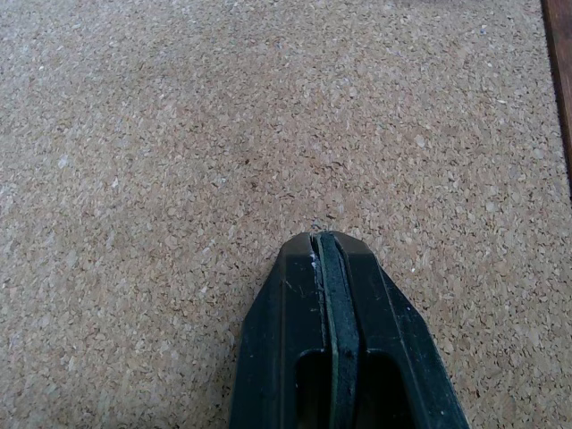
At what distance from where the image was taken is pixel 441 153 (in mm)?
114

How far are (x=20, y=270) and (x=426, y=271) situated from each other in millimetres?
128

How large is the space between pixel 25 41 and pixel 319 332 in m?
0.188

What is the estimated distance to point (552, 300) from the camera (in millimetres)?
94

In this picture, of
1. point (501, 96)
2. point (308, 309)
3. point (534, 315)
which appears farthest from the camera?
point (501, 96)

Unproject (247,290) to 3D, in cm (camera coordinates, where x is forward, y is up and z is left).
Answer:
(10.3, -2.2, 1.1)

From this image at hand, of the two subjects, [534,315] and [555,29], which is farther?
[555,29]

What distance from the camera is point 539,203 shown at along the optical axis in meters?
0.105

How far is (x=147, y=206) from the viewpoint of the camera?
0.117 metres

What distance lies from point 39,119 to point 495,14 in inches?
7.28

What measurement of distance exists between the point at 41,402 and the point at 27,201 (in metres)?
0.068

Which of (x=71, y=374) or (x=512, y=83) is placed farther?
(x=512, y=83)

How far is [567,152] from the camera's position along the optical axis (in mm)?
109

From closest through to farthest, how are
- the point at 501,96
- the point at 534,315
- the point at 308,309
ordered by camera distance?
the point at 308,309, the point at 534,315, the point at 501,96

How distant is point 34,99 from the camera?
0.143m

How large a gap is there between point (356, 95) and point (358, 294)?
0.276ft

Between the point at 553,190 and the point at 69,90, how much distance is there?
180mm

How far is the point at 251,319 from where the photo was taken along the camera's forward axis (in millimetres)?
68

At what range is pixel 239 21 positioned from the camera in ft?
0.484

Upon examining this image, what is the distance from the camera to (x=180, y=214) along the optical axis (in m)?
0.115

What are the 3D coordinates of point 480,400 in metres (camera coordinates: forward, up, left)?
(0.087, -0.046, -0.049)

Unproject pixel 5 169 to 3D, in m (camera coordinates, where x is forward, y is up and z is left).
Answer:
(0.131, 0.018, 0.106)
